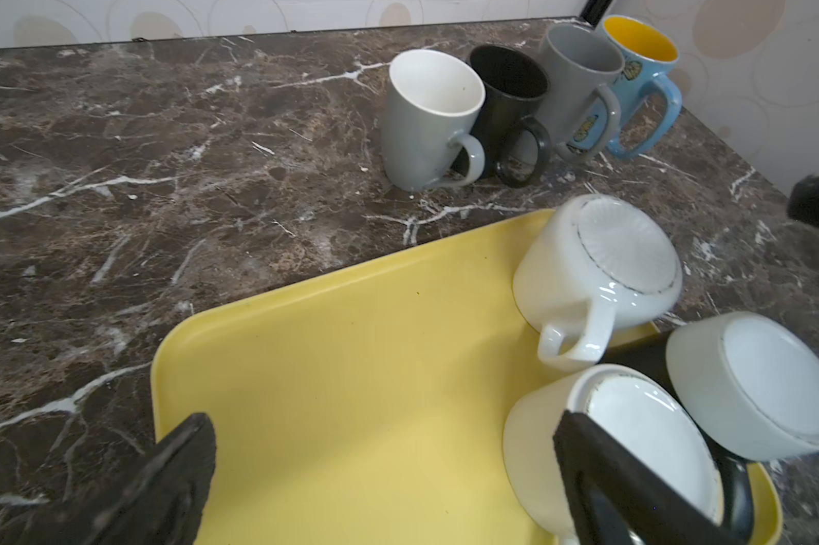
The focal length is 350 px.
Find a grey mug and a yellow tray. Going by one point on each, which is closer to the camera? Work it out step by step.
Grey mug: at (451, 88), depth ≈ 31.3 cm
Yellow tray: at (358, 376), depth ≈ 24.9 cm
Comparison: 24.9 < 31.3
Closer: yellow tray
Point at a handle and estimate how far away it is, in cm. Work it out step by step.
Pixel: (530, 124)
Edges: (504, 183), (544, 127)
Span in the image = √((544 - 504)² + (183 - 127)²) = 69 px
Real span ≈ 6.4 cm
Depth = focal length · real span / span in the image = 350 · 6.4 / 69 = 32.5 cm
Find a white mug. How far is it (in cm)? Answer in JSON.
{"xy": [598, 274], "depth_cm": 22.2}
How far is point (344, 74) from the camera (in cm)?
43.6
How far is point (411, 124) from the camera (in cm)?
27.6
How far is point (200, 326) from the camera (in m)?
0.24
